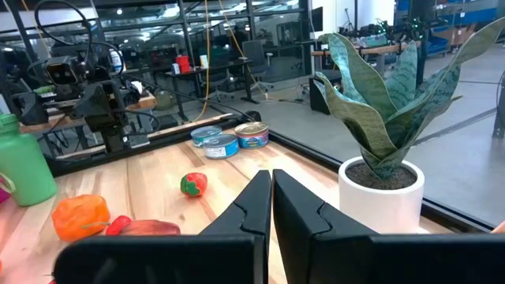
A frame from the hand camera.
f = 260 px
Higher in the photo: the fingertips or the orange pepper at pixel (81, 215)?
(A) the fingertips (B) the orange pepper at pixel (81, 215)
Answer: A
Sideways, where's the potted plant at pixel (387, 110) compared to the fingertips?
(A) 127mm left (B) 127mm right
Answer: B
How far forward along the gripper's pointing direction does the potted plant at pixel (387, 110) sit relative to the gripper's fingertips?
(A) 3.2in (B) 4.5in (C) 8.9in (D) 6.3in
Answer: D
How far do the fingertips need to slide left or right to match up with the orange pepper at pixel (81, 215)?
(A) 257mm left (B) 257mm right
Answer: A
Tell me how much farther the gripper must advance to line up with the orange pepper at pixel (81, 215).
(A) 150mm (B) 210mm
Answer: B
